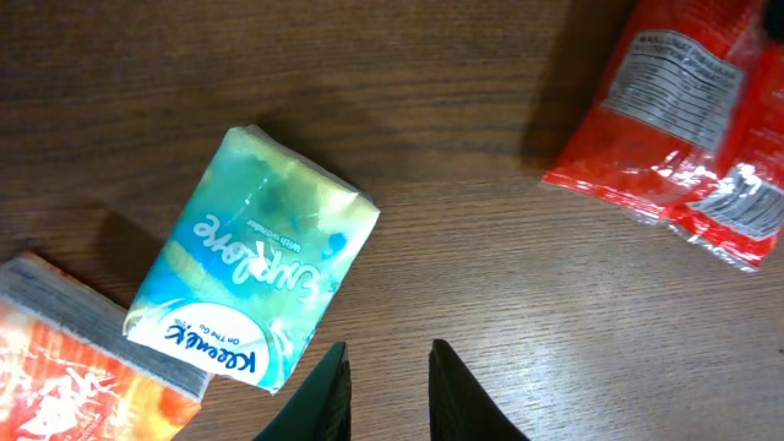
<question>From the camera's view, to catch the teal tissue pack before it topples sideways into the packet near x=652, y=145, put the support on its left or right side?</question>
<answer>right</answer>
<question>Going sideways from the left border of the picture to the packet near x=652, y=145, would the path cross the teal tissue pack's horizontal position?</question>
<answer>yes</answer>
<question>When handing tools across in bottom-to-top image order, which of the packet near x=652, y=145 or the teal tissue pack passes over first?</question>
<answer>the teal tissue pack</answer>
<question>Treated as a south-up map, would the teal tissue pack lie to the north of the packet near x=652, y=145?</question>
<answer>yes</answer>
